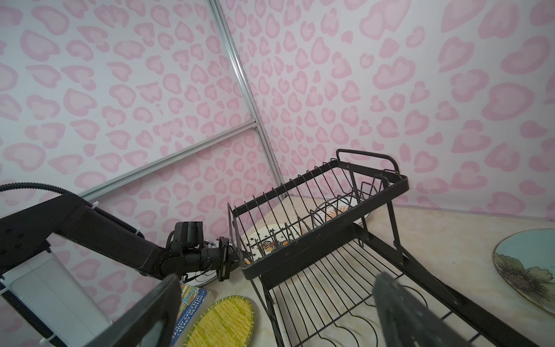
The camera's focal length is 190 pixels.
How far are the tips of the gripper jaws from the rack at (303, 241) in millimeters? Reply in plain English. It's 169 millimeters.
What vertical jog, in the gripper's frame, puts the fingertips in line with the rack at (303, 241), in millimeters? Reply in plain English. The gripper should go 102 millimeters down.
